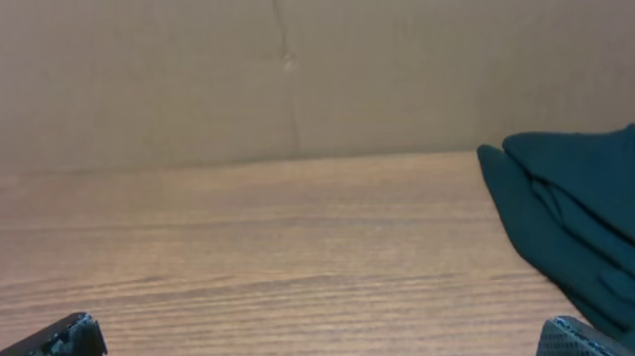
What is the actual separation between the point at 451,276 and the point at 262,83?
0.354m

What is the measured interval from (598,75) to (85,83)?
0.670 metres

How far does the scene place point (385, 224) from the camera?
1.578 feet

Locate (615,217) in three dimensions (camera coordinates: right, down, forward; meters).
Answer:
(0.259, 0.034, 0.402)

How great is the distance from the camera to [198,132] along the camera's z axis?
0.656 m

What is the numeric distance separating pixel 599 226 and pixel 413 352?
0.208 metres

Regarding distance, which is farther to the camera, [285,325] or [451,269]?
[451,269]

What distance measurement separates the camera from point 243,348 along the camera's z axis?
0.351 metres

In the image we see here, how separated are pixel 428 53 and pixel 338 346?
0.385 m

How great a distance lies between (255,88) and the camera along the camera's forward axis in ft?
2.025

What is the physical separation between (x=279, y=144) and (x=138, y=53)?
0.220 meters

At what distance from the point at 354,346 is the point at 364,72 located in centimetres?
36.5

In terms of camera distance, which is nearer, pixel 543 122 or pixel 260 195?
pixel 260 195

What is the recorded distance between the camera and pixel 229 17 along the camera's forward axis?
1.882 feet

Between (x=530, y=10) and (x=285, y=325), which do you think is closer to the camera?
(x=285, y=325)

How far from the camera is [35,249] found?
1.684 ft

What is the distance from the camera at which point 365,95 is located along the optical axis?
611 mm

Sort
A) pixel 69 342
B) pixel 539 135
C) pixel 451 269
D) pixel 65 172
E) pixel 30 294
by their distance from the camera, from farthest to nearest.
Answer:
1. pixel 65 172
2. pixel 539 135
3. pixel 30 294
4. pixel 451 269
5. pixel 69 342

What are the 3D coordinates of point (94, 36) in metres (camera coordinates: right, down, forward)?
(-0.289, -0.183, 0.597)

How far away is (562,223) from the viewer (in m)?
0.419

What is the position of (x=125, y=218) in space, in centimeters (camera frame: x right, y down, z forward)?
(-22.7, 4.8, 55.3)

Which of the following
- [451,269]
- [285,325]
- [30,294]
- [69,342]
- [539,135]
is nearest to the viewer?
[69,342]

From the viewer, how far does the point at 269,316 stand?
0.378m
